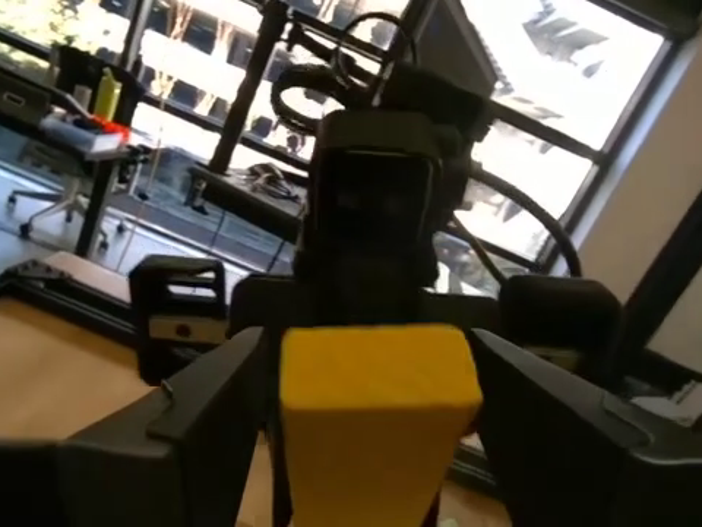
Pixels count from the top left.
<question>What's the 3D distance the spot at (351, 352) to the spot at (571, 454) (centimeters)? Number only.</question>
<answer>3.6</answer>
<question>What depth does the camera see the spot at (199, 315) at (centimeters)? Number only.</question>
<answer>19.6</answer>
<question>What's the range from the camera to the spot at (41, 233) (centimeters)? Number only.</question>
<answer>263.3</answer>
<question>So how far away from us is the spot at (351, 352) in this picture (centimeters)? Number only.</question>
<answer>8.4</answer>
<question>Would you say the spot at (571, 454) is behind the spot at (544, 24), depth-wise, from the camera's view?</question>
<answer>No</answer>
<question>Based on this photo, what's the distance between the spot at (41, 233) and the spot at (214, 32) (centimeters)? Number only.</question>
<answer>168.3</answer>
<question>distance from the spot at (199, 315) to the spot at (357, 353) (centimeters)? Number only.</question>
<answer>13.0</answer>
